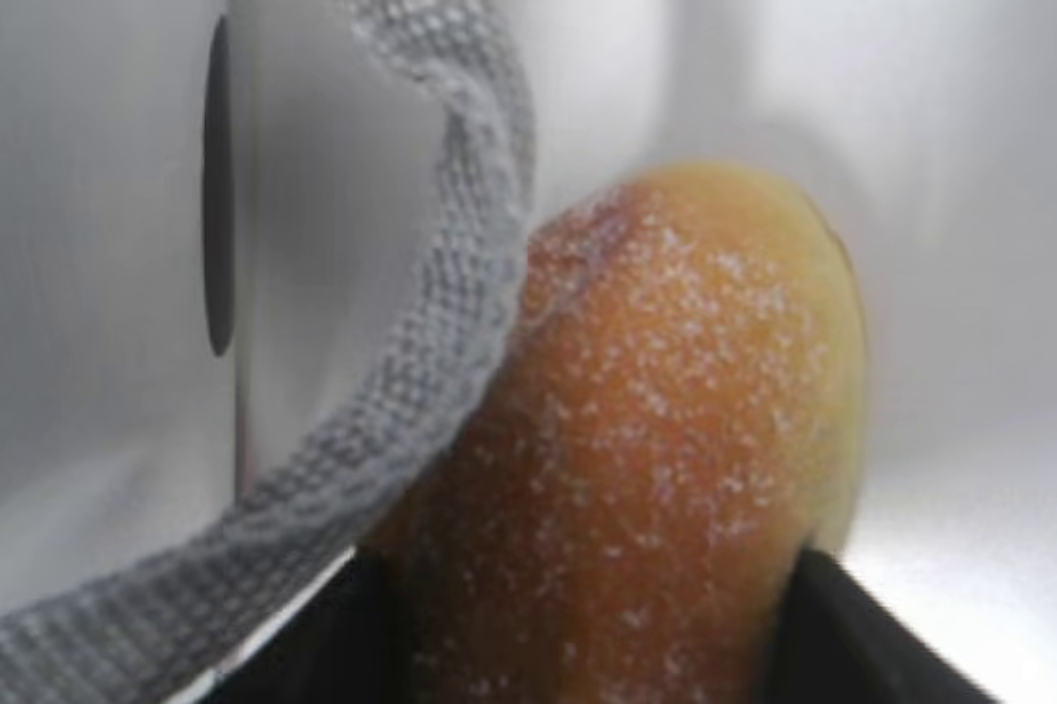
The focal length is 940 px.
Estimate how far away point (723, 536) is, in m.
0.10
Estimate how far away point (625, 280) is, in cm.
10.7
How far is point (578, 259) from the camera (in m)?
0.11
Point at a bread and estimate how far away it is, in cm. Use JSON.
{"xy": [627, 477], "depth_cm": 10.0}
